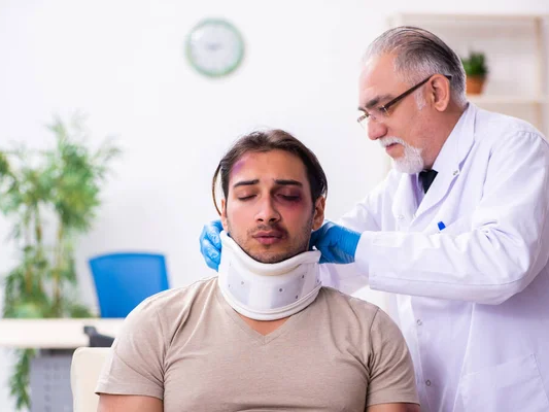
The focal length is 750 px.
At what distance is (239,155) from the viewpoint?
1.59m

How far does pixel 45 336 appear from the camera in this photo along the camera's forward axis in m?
3.01

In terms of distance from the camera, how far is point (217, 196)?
175 centimetres

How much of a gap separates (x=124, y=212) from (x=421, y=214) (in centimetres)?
290

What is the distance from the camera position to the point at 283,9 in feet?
14.6

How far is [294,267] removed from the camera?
150 centimetres

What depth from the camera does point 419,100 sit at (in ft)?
5.86

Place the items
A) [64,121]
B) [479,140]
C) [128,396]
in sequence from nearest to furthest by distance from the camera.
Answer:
1. [128,396]
2. [479,140]
3. [64,121]

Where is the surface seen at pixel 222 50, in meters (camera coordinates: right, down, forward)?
(-0.30, -0.91, 4.43)

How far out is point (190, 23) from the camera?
4.43 m

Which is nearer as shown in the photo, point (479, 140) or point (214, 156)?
point (479, 140)

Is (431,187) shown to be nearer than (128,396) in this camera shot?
No

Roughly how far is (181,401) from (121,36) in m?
3.37

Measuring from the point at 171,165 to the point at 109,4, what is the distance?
0.99m

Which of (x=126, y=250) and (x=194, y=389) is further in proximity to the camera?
(x=126, y=250)

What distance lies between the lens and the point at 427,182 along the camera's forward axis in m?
1.89

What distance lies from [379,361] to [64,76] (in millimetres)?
3407

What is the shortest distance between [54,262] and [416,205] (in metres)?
2.86

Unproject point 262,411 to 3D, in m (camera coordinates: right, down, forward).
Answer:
(-0.02, 0.38, 1.41)

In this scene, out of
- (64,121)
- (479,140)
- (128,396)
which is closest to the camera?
(128,396)

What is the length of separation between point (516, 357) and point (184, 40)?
129 inches

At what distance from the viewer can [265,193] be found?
5.06 feet

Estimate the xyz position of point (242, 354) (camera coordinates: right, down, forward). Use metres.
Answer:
(-0.06, 0.28, 1.44)
